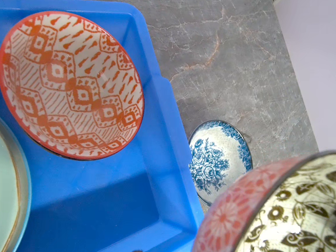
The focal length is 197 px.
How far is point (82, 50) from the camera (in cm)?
20.0
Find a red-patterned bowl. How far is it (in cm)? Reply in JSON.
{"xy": [71, 83], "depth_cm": 20.8}
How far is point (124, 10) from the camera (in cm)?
20.1
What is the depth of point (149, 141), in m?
0.24
